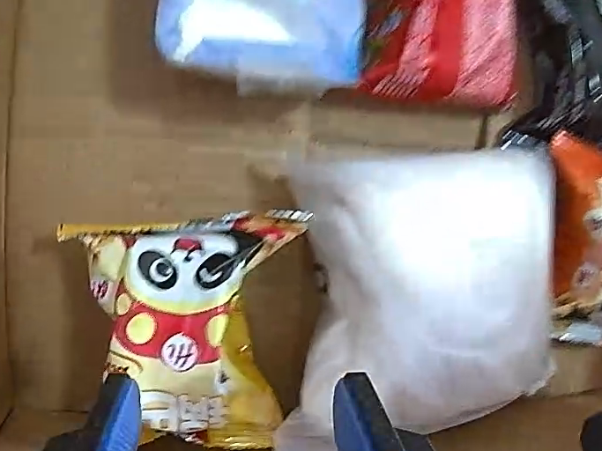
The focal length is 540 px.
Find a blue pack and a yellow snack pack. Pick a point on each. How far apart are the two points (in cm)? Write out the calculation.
Blue pack: at (262, 1), depth ≈ 14.0 cm
Yellow snack pack: at (164, 279), depth ≈ 15.6 cm
Offset in the image plane ≈ 8.2 cm
Depth offset = 15.6 - 14.0 = 1.6 cm
Total distance = √(offset in the image plane² + depth offset²) = √(8.2² + 1.6²) = 8.4 cm
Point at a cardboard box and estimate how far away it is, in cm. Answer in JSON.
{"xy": [32, 108], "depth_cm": 17.4}
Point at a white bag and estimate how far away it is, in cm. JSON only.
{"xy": [433, 252], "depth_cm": 14.8}
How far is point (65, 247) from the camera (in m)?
0.182
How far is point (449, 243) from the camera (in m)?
0.150
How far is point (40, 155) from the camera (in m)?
0.177
